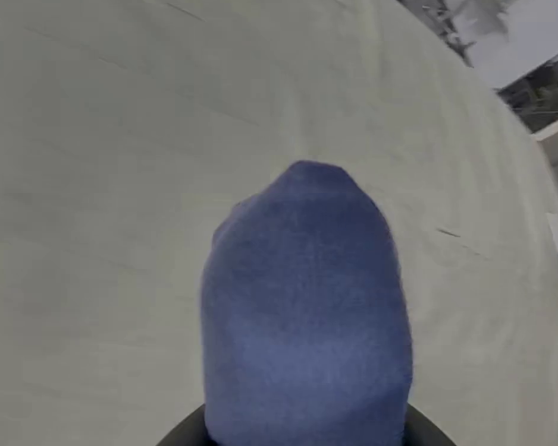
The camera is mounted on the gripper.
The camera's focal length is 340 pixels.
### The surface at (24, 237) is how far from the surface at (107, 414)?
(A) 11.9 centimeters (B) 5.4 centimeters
A

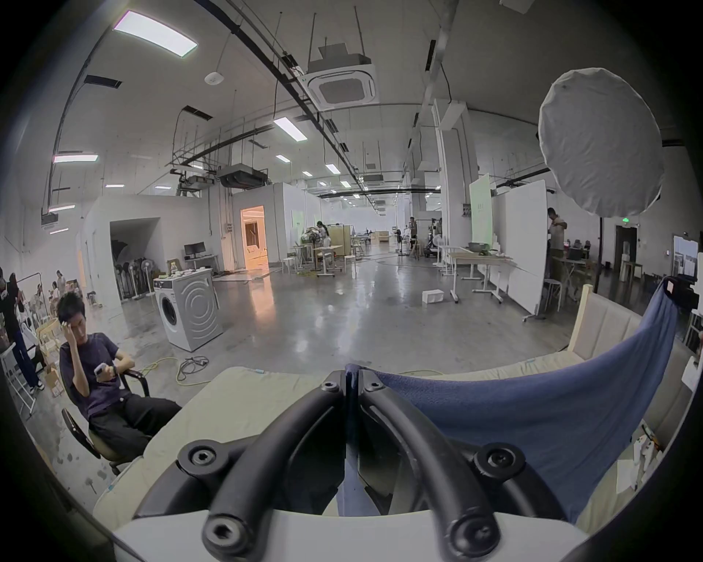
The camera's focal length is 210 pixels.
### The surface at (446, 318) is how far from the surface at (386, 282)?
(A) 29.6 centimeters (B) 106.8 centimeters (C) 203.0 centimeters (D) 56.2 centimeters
C

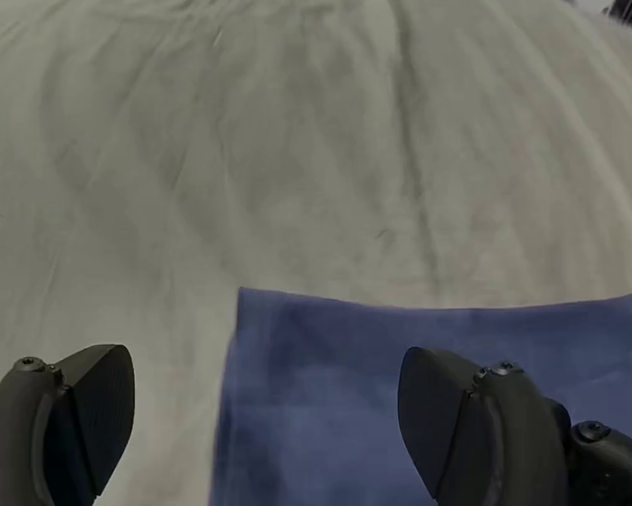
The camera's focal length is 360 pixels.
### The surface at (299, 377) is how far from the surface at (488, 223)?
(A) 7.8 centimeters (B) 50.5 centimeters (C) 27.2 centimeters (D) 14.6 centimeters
D

